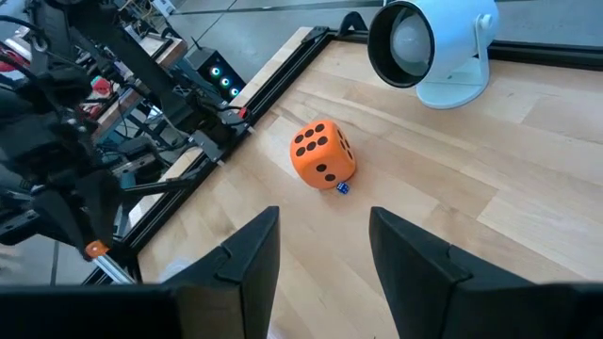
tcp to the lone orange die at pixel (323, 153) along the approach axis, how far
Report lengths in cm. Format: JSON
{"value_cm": 33.1}
